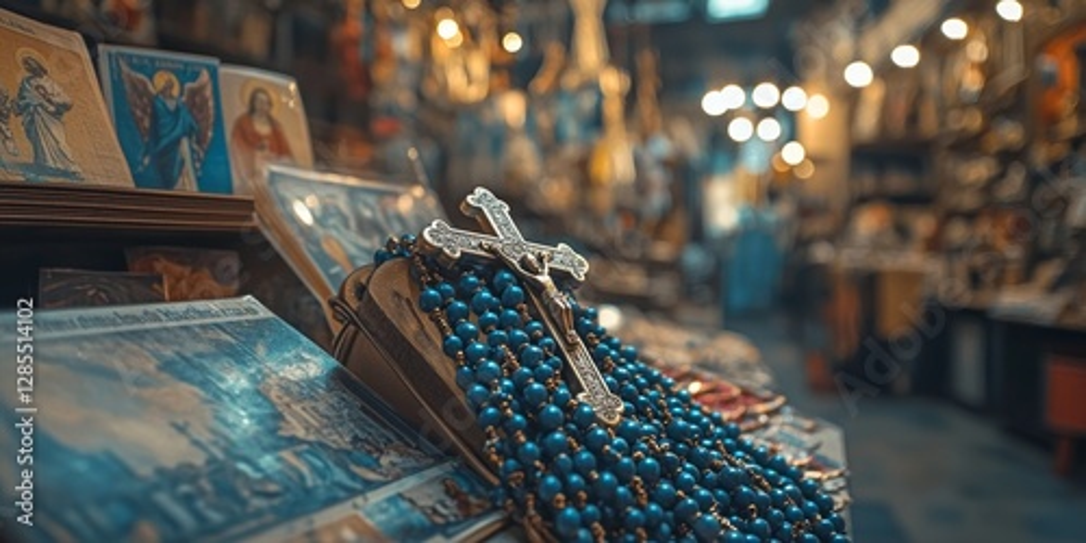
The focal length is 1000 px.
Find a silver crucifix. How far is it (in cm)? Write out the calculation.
Location: (537, 283)
Endpoints: (465, 198), (622, 409)
Span in the image = √((622 − 465)² + (409 − 198)²) = 263 px
Actual span ≈ 5.2 cm
Depth = focal length × actual span / span in the image = 1000 × 5.2 / 263 = 19.8 cm
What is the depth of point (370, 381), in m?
0.188
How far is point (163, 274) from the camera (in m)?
0.208
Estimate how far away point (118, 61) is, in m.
0.226
